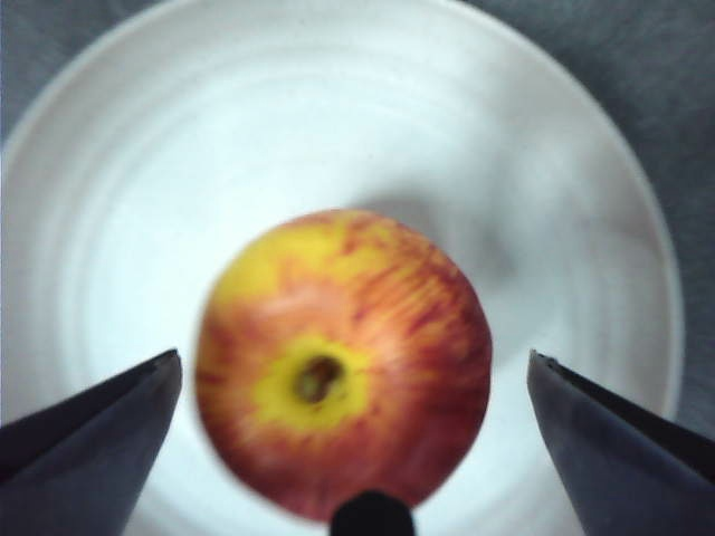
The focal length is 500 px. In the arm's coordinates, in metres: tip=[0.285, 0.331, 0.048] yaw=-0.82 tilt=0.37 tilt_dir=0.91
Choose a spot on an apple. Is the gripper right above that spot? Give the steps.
Apple: pixel (343, 360)
Going straight down, the gripper lands at: (366, 363)
Error right in the image ≈ -0.003 m
Error up in the image ≈ 0.007 m
Image right, in the arm's axes = (cos(yaw), sin(yaw)) = (cos(-0.82), sin(-0.82)) = (0.682, -0.731)
Image up, in the arm's axes = (-sin(yaw), cos(yaw)) = (0.731, 0.682)
Move = error right · image right + error up · image up = -0.003 · (0.682, -0.731) + 0.007 · (0.731, 0.682) = (0.003, 0.007) m
Target = tip + move = (0.285, 0.331) + (0.003, 0.007) = (0.288, 0.338) m
Length of the move = √(0.003² + 0.007²) = 0.008 m
Lined up (within 0.02 m)? 0.008 < 0.02, so yes
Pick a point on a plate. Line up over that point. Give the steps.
Plate: pixel (217, 120)
Going straight down, the gripper lands at: (366, 363)
Error right in the image ≈ -0.049 m
Error up in the image ≈ 0.072 m
Image right, in the arm's axes = (cos(yaw), sin(yaw)) = (cos(-0.82), sin(-0.82)) = (0.682, -0.731)
Image up, in the arm's axes = (-sin(yaw), cos(yaw)) = (0.731, 0.682)
Move = error right · image right + error up · image up = -0.049 · (0.682, -0.731) + 0.072 · (0.731, 0.682) = (0.019, 0.085) m
Target = tip + move = (0.285, 0.331) + (0.019, 0.085) = (0.304, 0.416) m
Length of the move = √(0.019² + 0.085²) = 0.087 m
Lined up before moving (within 0.02 m)? 0.087 ≥ 0.02, so no
